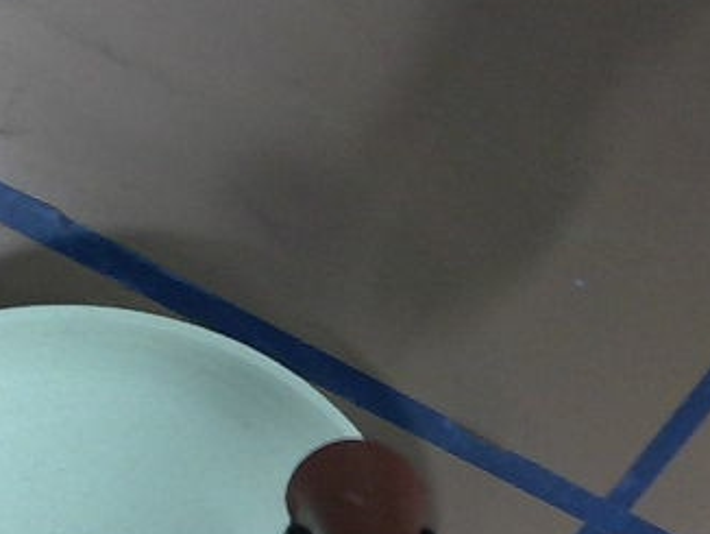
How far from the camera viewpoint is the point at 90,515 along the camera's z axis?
29.5 centimetres

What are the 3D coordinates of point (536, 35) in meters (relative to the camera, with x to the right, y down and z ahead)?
(0.047, -0.060, 0.264)

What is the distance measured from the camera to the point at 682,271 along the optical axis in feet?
0.969

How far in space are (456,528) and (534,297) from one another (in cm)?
7.9

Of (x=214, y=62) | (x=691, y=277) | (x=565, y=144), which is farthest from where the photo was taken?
(x=691, y=277)

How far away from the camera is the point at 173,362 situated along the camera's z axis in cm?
27.6

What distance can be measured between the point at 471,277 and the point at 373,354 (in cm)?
3.6

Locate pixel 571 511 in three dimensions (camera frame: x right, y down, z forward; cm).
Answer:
(6.7, 7.6, 32.2)

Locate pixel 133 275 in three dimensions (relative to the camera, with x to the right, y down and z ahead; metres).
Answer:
(-0.061, 0.002, 0.273)

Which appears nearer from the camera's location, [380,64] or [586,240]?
[380,64]

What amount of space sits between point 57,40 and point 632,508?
22.2 cm

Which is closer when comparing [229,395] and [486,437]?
[229,395]

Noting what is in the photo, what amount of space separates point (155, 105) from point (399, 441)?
0.403 ft

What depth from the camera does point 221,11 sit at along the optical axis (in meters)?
0.250

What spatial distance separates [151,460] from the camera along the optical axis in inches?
11.47

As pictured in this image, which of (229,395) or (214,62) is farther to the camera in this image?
(229,395)

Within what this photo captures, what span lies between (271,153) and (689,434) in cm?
15.6

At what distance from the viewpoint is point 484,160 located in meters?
0.274

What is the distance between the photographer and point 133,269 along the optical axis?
27.2cm

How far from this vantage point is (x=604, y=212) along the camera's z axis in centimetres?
28.5

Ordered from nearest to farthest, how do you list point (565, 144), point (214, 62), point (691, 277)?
point (214, 62)
point (565, 144)
point (691, 277)

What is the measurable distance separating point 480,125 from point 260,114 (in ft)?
0.193

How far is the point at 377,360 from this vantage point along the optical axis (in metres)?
0.293
